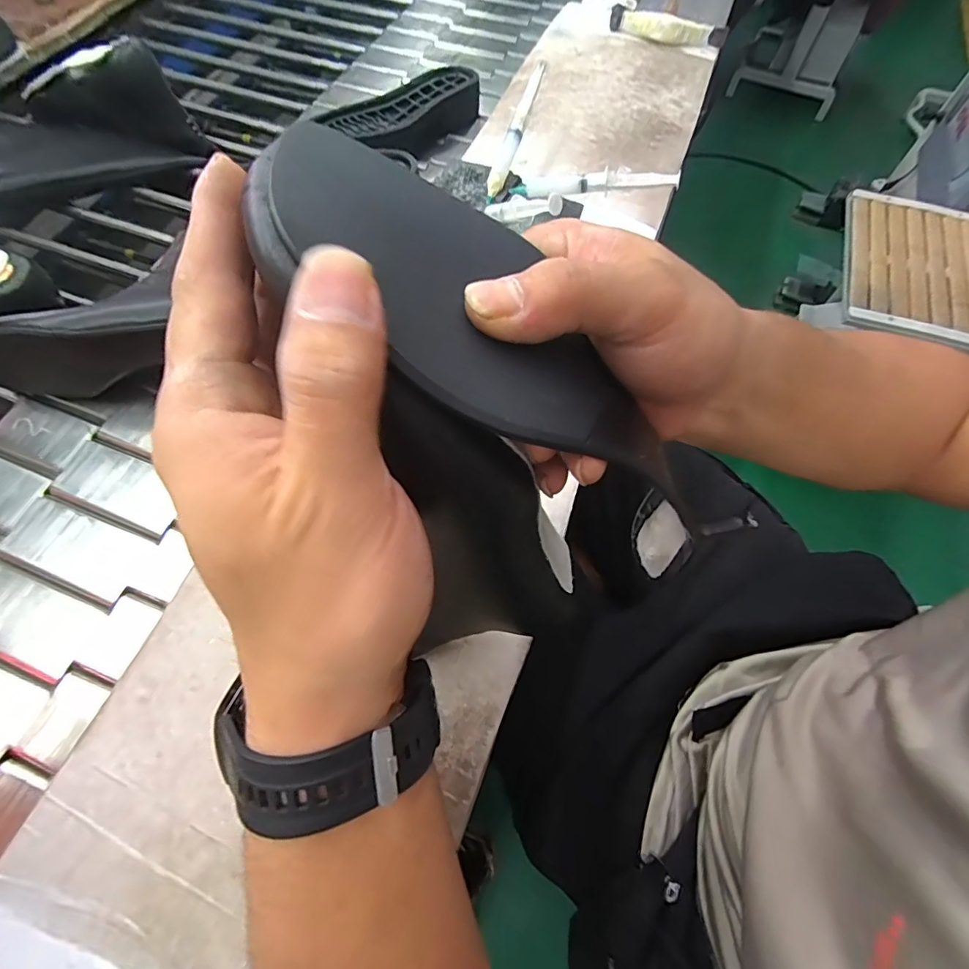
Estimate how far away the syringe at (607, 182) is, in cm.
47.4
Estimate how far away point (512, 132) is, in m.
0.499
